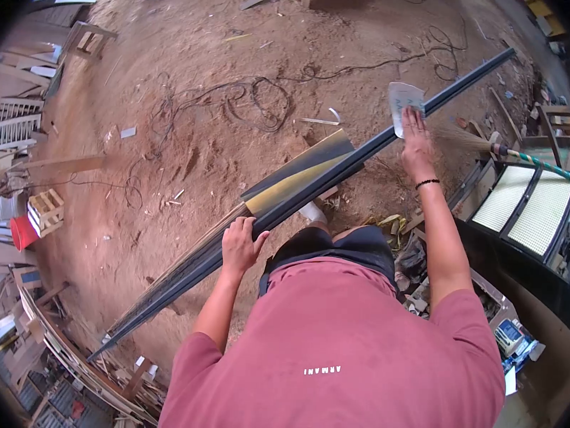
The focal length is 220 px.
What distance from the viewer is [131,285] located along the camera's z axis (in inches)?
63.62

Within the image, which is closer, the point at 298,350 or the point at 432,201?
the point at 298,350

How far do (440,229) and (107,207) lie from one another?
2144 mm

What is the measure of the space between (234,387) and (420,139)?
597 millimetres

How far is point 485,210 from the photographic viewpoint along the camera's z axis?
848 mm

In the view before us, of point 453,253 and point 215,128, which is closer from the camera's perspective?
point 453,253

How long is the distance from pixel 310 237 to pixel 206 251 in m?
0.371

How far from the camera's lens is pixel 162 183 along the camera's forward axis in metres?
1.371

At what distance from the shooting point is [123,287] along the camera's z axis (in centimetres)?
164.0

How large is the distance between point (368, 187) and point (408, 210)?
335mm

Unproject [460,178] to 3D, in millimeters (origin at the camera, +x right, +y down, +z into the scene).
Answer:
(1312, -276, 1234)

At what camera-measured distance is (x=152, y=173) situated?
1.349m

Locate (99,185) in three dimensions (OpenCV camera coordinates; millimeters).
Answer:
(-1608, -261, 1383)

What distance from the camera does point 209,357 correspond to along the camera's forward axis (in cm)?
32.3

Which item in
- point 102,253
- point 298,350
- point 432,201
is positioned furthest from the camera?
point 102,253

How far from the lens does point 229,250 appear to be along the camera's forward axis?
21.95 inches

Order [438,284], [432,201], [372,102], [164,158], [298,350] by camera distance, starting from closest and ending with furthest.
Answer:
[298,350] < [438,284] < [432,201] < [372,102] < [164,158]

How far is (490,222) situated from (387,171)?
0.743m

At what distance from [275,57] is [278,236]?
1173mm

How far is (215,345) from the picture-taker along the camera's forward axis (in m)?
0.368

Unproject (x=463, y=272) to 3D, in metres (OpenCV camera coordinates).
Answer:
(0.346, 0.111, 0.307)

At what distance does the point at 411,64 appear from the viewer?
3.405ft

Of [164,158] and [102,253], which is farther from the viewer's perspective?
[102,253]
